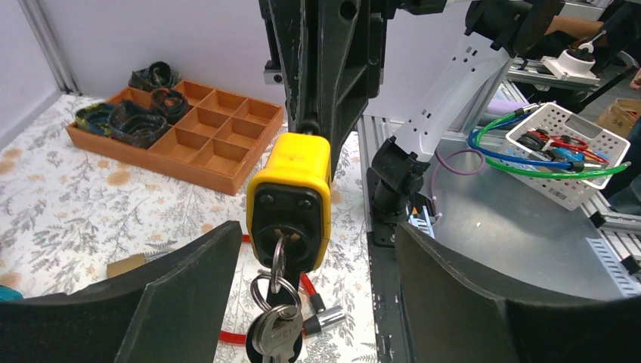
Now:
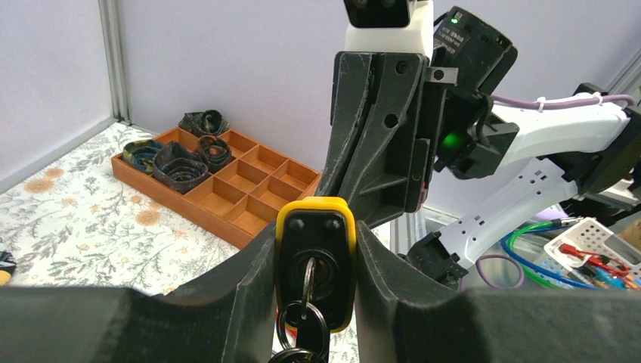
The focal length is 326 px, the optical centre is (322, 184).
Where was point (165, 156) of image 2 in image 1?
[119, 115]
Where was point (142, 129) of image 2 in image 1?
[93, 97]
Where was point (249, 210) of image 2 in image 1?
[217, 154]
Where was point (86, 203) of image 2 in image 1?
[54, 176]
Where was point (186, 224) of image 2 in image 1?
[157, 177]
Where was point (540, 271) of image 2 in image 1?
[503, 158]
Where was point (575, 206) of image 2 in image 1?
[539, 96]
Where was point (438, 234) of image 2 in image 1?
[393, 138]
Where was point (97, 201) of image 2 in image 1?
[65, 172]
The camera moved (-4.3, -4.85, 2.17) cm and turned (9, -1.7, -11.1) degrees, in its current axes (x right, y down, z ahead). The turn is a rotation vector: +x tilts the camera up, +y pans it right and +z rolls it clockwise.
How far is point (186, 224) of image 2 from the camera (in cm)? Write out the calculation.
Match in image 1: (157, 177)
Lens distortion: small
Without the rotation = (157, 177) rotated by (-9, 1.7, 11.1) degrees = (168, 197)
Disparity in y = 197 − 224 = -27 px
Pixels from centre = 197 − 184 = 13 px
Depth = (focal length × move down − pixels from centre × move ahead) ÷ disparity = (326 × (-4.85) − 13 × 2.17) ÷ (-27) = (-1581.1 − 28.21) ÷ (-27) = -1609.31 ÷ (-27) = 59.6 cm
